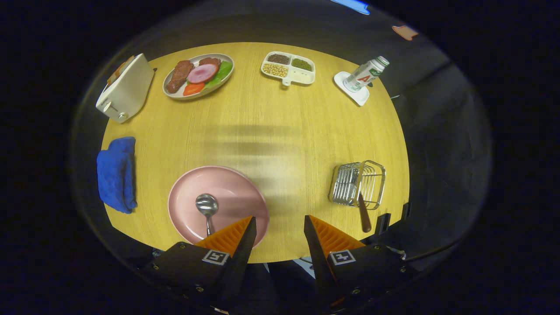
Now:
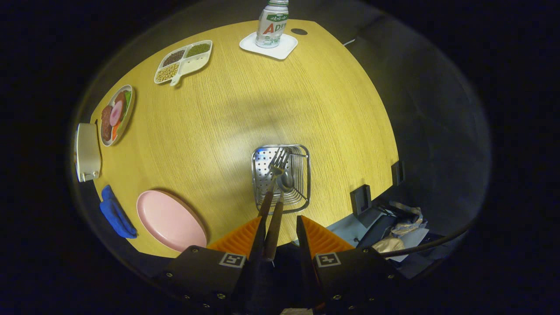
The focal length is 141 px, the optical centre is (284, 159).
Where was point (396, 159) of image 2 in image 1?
[407, 201]
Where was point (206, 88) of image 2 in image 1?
[309, 103]
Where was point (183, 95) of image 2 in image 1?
[288, 98]
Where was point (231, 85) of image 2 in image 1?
[328, 111]
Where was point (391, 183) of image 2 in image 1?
[400, 218]
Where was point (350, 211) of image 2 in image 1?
[373, 231]
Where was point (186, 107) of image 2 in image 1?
[289, 110]
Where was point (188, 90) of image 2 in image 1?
[293, 96]
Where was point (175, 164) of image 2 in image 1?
[261, 153]
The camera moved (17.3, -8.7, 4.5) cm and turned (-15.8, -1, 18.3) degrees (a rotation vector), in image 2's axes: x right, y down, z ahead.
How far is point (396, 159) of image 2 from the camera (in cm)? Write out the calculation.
In image 1: (407, 201)
Lens distortion: too large to triangulate
Depth by eye ≈ 36.2 cm
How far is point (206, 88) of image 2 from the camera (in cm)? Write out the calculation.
In image 1: (309, 103)
Lens distortion: too large to triangulate
Depth by eye ≈ 23.5 cm
